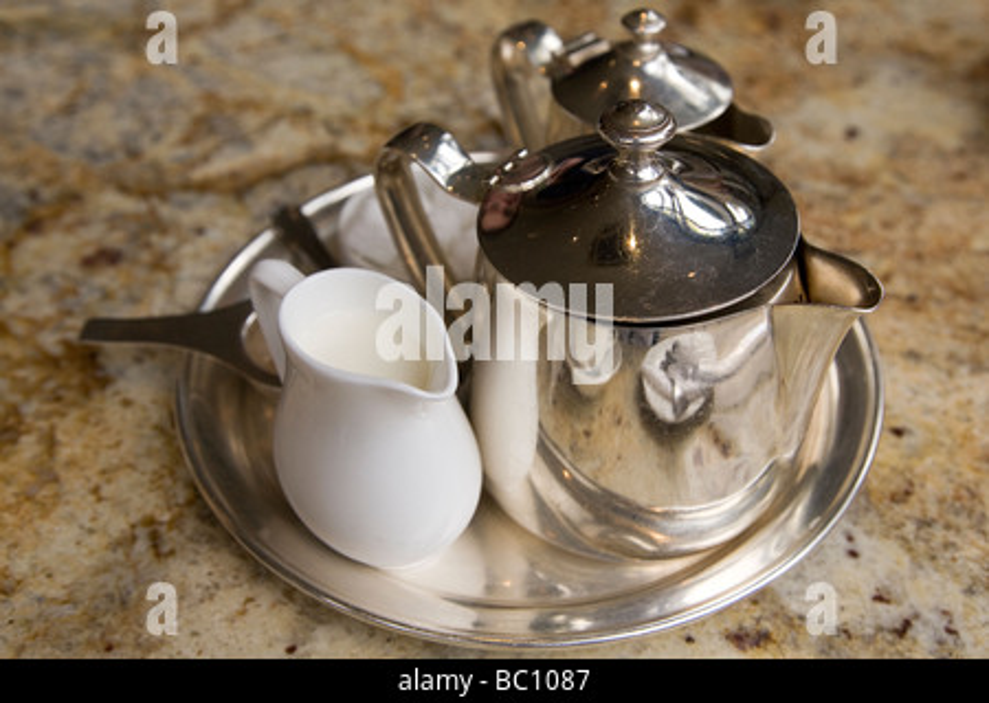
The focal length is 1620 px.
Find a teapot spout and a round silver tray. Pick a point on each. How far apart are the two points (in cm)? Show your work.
Teapot spout: at (818, 324), depth ≈ 49.7 cm
Round silver tray: at (499, 552), depth ≈ 55.2 cm
Gap across the image ≈ 12.5 cm
Depth gap = 55.2 - 49.7 = 5.5 cm
Total distance = sqrt(gap across the image^2 + depth gap^2) = sqrt(12.5^2 + 5.5^2) = 13.7 cm
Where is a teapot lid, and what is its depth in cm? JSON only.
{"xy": [640, 220], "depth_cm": 49.4}
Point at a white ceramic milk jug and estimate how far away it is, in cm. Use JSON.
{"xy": [368, 414], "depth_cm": 49.2}
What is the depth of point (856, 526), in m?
0.57
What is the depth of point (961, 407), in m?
0.61
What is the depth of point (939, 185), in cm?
72.2
